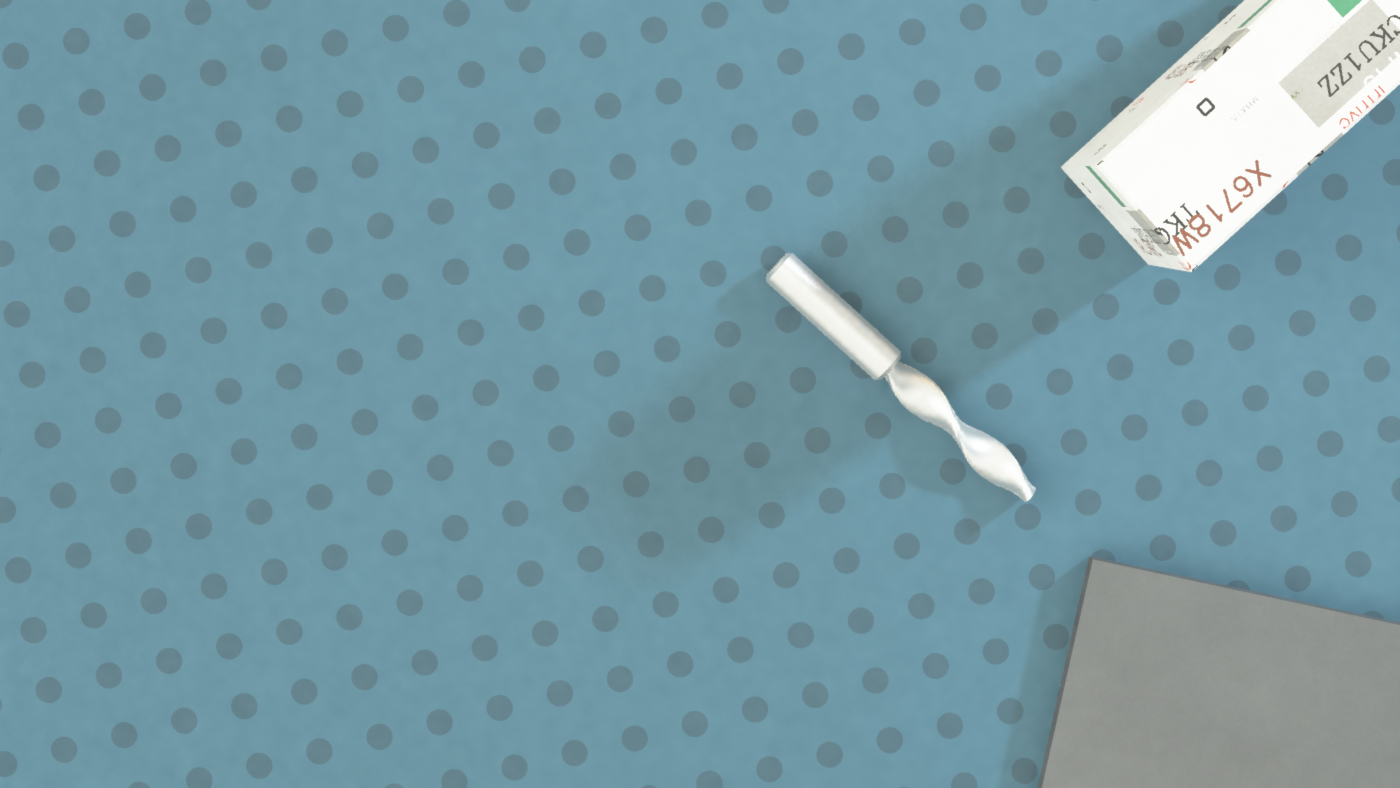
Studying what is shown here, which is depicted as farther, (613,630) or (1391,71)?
(613,630)

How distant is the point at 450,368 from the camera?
786 mm

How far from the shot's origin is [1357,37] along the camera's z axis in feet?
2.338

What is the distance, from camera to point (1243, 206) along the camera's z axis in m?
0.715

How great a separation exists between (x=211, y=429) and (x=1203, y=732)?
9.30 inches

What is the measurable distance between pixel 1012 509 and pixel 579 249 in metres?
0.115

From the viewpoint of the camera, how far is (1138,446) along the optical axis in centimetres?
78.7

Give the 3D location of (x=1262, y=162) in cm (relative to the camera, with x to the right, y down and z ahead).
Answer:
(11.6, -4.8, 71.4)

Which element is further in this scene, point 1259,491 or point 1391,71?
point 1259,491

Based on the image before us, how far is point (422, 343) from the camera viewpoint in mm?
786

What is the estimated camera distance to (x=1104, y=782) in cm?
78.5

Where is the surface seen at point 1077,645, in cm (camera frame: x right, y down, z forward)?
(8.6, 5.7, 78.3)

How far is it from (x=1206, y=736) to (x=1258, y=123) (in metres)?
0.151

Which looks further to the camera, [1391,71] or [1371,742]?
[1371,742]

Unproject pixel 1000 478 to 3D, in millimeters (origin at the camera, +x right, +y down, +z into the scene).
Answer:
(68, 19, 782)

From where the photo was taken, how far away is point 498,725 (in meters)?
0.791

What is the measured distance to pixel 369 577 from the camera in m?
0.789

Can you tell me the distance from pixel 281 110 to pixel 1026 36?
0.557ft

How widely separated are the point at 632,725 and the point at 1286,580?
6.04 inches

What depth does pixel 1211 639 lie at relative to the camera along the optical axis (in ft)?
2.568

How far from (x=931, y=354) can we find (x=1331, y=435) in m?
0.093
